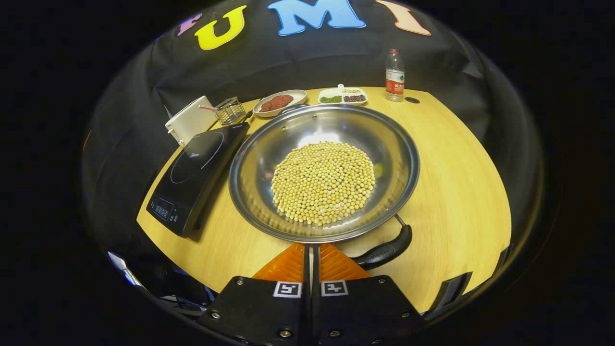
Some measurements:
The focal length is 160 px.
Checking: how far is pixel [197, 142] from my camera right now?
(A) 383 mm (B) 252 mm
A
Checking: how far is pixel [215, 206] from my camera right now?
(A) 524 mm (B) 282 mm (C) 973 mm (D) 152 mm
B
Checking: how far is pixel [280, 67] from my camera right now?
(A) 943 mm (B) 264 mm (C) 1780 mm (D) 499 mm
D
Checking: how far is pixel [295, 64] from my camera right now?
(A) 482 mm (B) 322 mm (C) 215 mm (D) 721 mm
A
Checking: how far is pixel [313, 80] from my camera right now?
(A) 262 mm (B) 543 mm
B
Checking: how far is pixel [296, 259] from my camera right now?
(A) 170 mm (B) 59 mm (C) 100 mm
C
